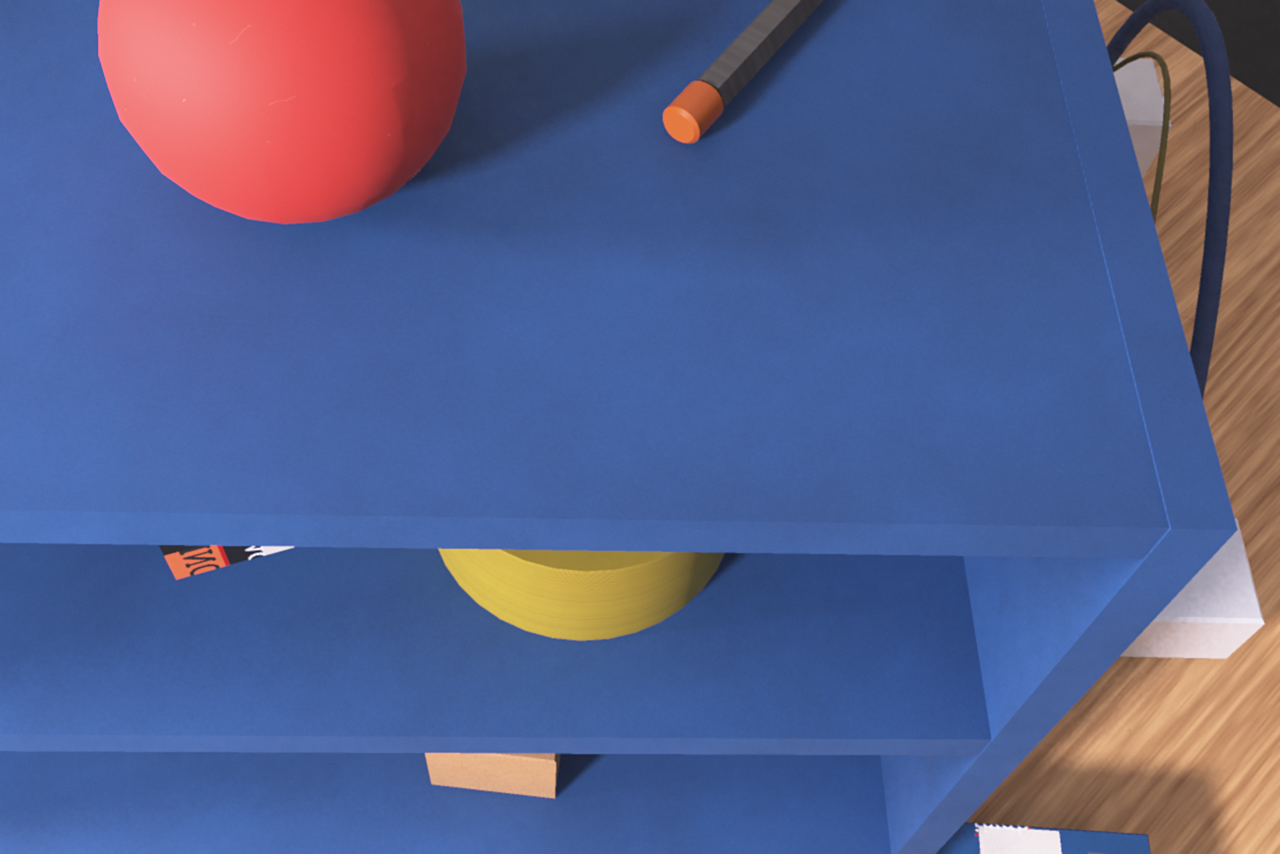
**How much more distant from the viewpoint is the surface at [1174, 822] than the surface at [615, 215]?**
36cm

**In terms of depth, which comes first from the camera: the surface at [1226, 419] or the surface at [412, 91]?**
the surface at [412, 91]

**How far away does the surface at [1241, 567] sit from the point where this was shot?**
72cm

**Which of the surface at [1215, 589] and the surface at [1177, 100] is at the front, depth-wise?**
the surface at [1215, 589]

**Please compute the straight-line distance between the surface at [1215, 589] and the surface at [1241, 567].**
2cm

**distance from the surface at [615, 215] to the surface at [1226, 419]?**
61cm

